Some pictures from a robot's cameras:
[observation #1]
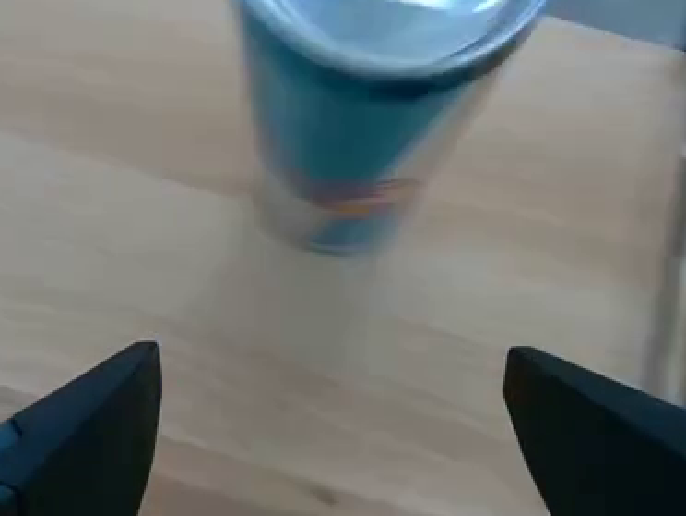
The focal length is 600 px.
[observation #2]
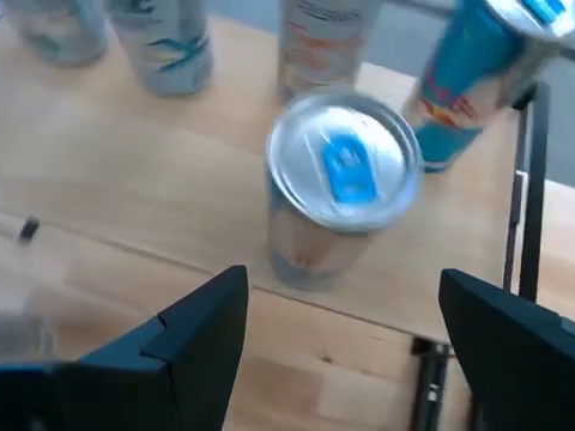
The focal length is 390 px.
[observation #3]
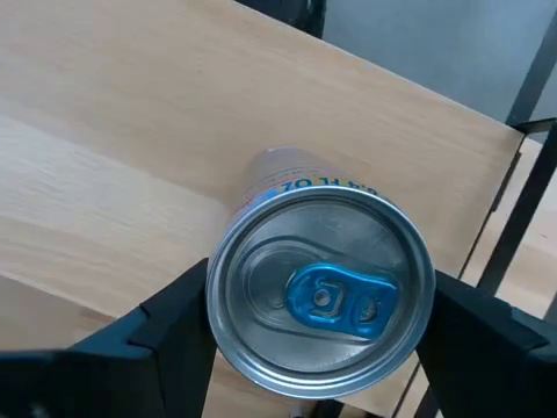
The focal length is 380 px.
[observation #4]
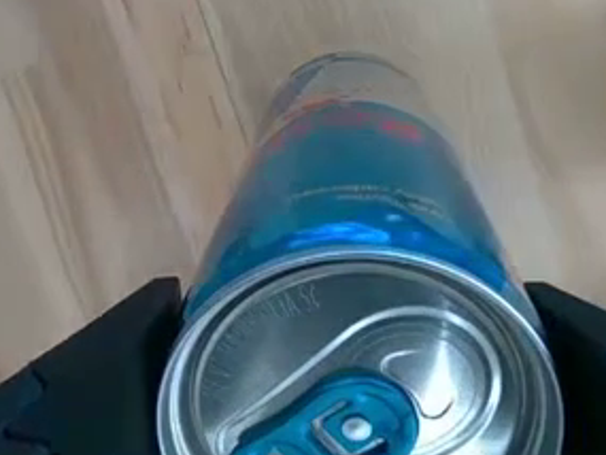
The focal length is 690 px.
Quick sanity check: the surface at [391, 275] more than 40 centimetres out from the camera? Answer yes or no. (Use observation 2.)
no
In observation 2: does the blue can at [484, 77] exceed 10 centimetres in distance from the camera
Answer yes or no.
yes
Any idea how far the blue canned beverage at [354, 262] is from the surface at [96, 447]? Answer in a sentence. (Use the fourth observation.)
It comes to 3.3 centimetres.
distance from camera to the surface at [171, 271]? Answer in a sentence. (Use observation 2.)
I'd say 25.3 centimetres.
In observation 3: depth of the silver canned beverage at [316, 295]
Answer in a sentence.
It's 8.4 centimetres away.
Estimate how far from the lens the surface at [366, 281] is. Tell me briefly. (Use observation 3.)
Approximately 8.3 centimetres.
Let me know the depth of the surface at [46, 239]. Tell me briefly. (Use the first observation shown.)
21.1 centimetres or so.
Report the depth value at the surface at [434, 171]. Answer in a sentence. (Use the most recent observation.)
It's 10.7 centimetres away.
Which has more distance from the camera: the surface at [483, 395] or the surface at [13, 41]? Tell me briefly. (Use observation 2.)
The surface at [13, 41], I'd say.
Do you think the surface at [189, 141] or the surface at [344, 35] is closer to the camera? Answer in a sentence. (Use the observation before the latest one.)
The surface at [189, 141] is closest.
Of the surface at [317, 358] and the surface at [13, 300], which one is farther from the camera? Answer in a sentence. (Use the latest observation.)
The surface at [13, 300] sits farther back.
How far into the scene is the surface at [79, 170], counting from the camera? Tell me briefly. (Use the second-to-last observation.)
Roughly 21.6 centimetres.
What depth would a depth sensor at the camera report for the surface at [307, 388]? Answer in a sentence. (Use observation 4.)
It's 8.4 centimetres away.
